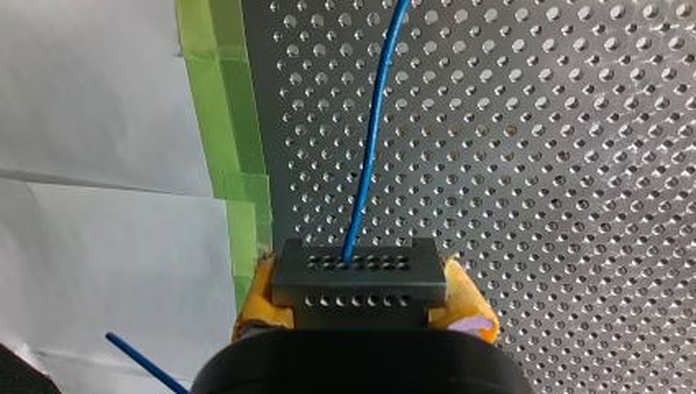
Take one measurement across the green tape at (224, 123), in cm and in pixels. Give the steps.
Real size ≈ 4.9 cm
Opposite edges: (207, 158), (262, 149)
Size in the image = √((262 - 207)² + (158 - 149)²) = 56 px
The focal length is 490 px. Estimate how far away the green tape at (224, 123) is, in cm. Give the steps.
Depth = focal length × real size / size in the image = 490 × 4.9 / 56 = 42.9 cm
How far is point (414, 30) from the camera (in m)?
0.35
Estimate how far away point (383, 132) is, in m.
0.38
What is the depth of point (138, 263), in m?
0.49
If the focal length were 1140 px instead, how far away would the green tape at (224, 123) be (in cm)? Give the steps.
Depth = focal length × real size / size in the image = 1140 × 4.9 / 56 = 99.8 cm
